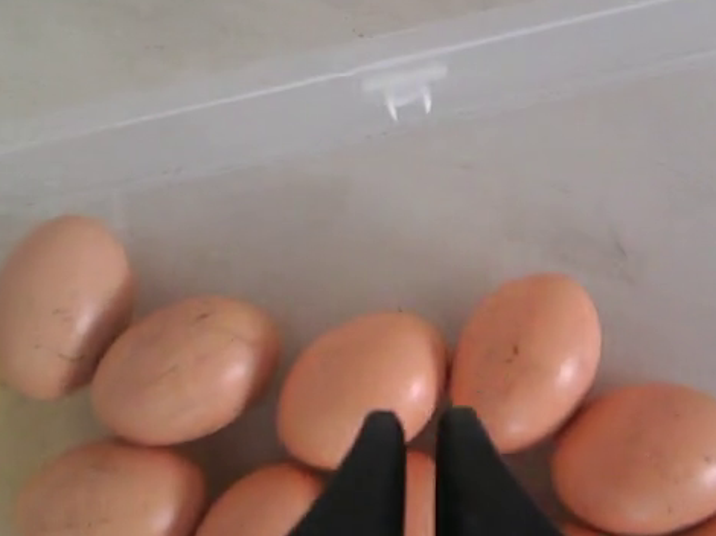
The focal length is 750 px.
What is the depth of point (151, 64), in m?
0.29
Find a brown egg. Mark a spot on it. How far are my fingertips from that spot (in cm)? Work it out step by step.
Where the fingertips would meet: at (422, 463), depth ≈ 12.0 cm
Brown egg: at (60, 302), depth ≈ 23.0 cm
Forward = object depth − fingertip depth = 23.0 − 12.0 = 11.0 cm
Right of the fingertips ≈ -11.0 cm
Down from the fingertips ≈ -2.0 cm
Total distance = √(forward² + right² + down²) = √(11.0² + (-11.0)² + (-2.0)²) = 15.7 cm
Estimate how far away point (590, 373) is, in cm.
22.4
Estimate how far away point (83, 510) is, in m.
0.23
